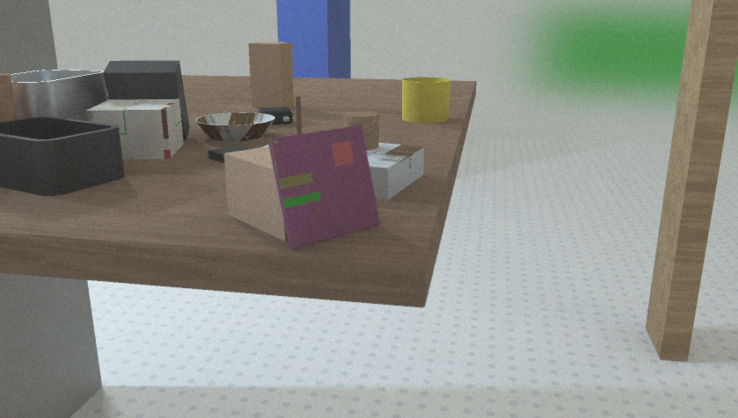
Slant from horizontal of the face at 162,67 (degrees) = 19
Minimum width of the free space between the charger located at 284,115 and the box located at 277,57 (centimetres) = 8.9
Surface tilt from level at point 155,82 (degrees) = 71
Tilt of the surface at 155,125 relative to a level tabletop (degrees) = 90
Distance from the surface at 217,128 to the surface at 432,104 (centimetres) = 28.4
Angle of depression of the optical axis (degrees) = 17
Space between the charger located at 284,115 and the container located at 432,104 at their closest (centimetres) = 14.8
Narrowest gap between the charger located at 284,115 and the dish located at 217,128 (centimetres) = 1.9
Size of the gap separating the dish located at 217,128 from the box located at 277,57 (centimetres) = 16.0
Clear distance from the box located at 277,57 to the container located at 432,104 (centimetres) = 18.7
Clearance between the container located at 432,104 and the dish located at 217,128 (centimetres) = 18.4
